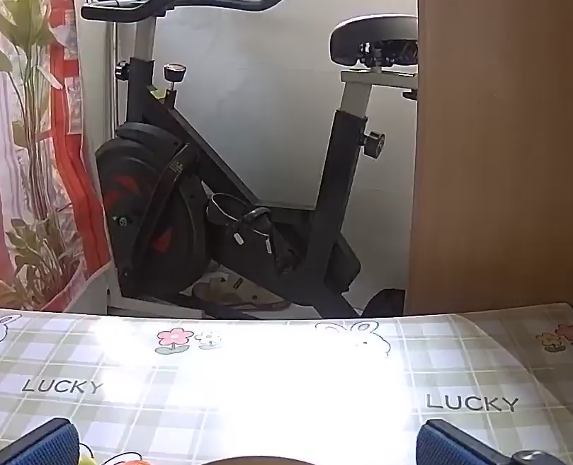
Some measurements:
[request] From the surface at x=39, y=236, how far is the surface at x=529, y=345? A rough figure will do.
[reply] 99 cm
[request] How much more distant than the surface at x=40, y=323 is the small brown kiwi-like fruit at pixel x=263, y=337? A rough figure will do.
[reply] No small brown kiwi-like fruit in this image
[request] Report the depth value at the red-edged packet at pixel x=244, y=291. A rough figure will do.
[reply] Not visible
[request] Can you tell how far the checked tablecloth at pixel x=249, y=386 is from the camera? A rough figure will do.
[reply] 49 cm
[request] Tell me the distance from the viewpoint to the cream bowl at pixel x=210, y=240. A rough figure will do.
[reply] Can't see any cream bowl
